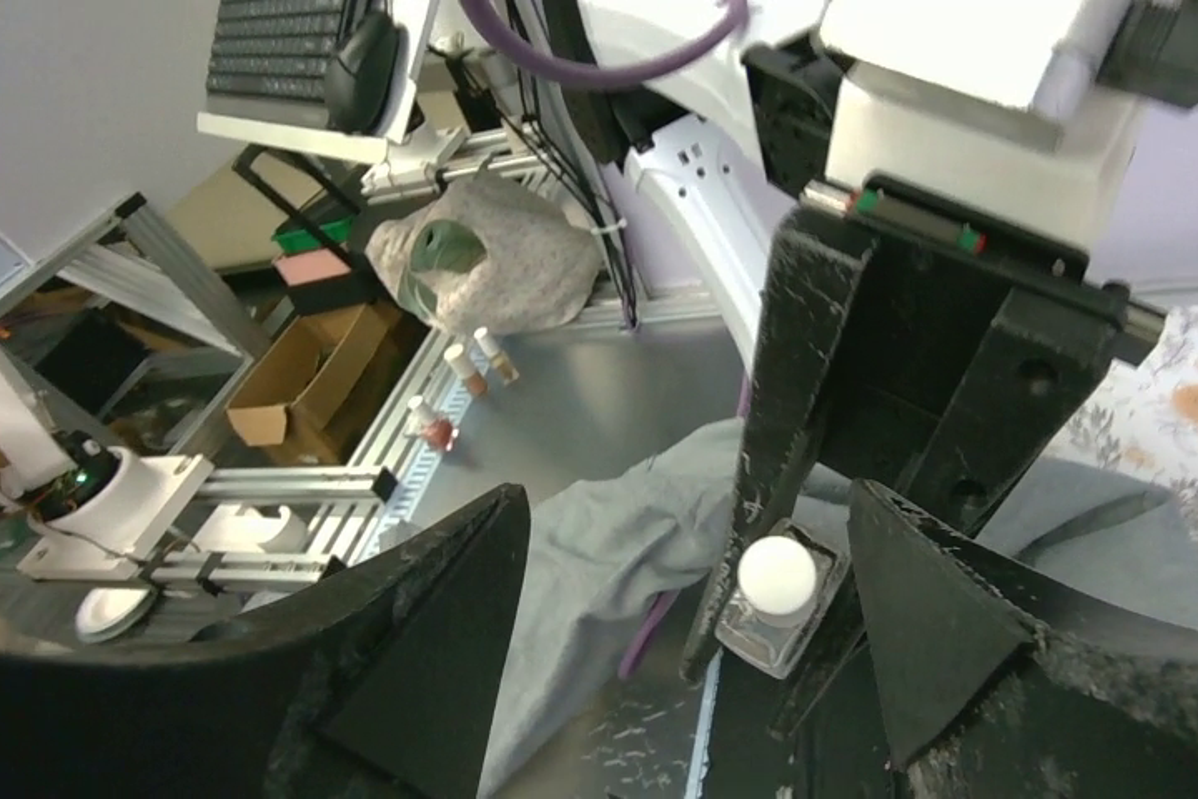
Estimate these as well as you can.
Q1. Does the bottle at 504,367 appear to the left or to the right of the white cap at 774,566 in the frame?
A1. Left.

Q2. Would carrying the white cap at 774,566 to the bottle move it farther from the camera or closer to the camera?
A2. Farther.

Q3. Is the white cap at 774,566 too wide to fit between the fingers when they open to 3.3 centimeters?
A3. Nope.

